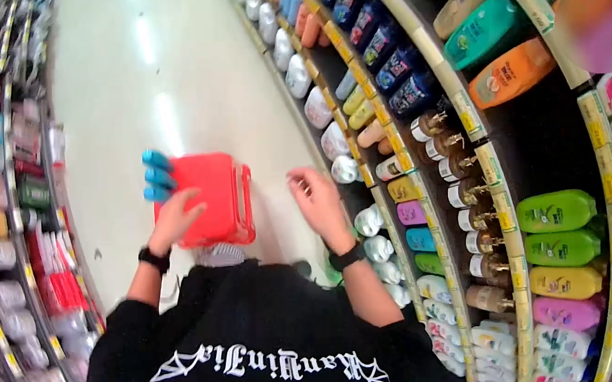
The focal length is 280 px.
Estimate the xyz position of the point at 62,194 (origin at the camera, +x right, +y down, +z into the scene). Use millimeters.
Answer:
(-1343, 24, 1147)

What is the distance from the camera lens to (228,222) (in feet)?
3.00

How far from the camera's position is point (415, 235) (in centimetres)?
99.0

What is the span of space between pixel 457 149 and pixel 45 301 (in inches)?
67.49

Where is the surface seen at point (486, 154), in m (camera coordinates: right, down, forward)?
(0.378, -0.072, 0.495)

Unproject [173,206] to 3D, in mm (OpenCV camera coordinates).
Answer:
(-233, 28, 462)

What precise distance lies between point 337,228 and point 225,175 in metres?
0.59

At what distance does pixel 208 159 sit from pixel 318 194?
1.969ft

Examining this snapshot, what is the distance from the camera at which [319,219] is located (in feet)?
1.40

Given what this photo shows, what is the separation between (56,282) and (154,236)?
3.601 feet

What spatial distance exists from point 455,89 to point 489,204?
0.34 meters

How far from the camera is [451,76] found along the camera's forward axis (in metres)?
0.50

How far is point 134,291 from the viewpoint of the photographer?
1.223 feet

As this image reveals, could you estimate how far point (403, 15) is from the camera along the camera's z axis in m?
0.52

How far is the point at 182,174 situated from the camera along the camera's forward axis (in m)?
0.90

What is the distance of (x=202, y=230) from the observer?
0.91m

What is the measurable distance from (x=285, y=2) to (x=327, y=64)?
62.3 centimetres

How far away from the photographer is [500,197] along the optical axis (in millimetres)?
496
